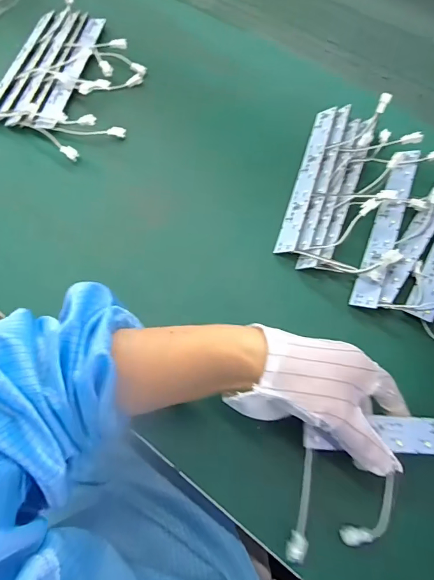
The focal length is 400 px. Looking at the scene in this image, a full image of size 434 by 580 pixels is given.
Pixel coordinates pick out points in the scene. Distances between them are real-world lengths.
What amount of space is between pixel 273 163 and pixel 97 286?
255 millimetres

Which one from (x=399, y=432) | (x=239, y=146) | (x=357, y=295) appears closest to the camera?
(x=399, y=432)

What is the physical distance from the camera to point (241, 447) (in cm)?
34.6

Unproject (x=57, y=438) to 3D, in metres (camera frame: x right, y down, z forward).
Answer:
(-0.108, 0.099, 0.274)

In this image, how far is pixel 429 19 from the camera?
600 millimetres

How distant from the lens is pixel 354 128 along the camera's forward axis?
17.05 inches

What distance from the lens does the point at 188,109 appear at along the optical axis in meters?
0.481

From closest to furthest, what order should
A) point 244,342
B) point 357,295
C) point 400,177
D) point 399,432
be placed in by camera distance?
point 244,342
point 399,432
point 357,295
point 400,177

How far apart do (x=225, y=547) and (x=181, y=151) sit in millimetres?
425

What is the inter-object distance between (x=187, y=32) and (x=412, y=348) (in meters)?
0.479

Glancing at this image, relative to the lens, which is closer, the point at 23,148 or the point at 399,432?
the point at 399,432

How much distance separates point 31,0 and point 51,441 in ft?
1.928

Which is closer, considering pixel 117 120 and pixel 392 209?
pixel 392 209

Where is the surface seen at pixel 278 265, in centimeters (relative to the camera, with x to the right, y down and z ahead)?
(6.2, -2.6, 39.9)

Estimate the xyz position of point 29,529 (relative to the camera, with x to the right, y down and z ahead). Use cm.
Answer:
(-10.6, 13.5, 23.5)

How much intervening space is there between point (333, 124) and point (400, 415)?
0.307 meters

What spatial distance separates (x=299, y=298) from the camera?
0.393 metres

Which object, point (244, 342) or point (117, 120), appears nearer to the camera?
point (244, 342)

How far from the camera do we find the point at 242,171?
45.0 centimetres

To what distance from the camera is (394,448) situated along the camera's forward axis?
30.8cm

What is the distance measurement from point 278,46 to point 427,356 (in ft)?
1.383

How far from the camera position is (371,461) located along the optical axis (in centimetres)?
28.3

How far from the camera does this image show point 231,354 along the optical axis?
10.63 inches
